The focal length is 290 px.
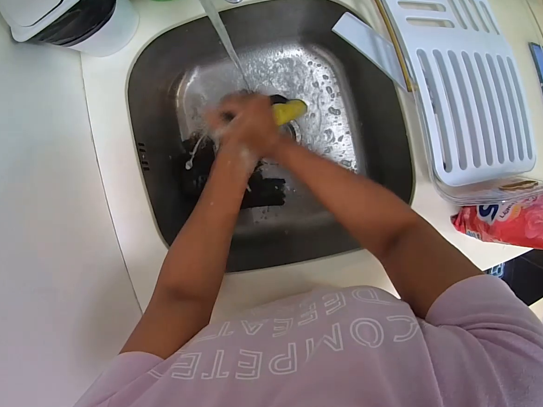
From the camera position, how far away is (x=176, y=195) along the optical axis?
1.614ft

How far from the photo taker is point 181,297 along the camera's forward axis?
0.979 feet

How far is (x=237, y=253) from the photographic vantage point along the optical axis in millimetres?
584

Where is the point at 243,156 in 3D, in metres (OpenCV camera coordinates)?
(-0.037, -0.064, 0.384)

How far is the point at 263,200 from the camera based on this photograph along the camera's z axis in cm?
57.0

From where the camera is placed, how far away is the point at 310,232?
0.564 meters

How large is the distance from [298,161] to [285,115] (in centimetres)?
13.7

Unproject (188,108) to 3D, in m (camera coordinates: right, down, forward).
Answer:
(-0.158, -0.193, 0.530)

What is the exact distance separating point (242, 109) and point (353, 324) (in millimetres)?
272

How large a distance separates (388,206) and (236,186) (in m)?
0.197

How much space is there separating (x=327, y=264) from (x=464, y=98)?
318 millimetres

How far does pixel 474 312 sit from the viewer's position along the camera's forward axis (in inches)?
6.07

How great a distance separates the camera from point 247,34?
512 millimetres

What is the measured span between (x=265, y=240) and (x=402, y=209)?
322 mm

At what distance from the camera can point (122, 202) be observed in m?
0.379

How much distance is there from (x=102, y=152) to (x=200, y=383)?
35.4 cm

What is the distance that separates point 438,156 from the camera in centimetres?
31.9

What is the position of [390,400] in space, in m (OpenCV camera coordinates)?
(0.072, 0.106, 0.121)
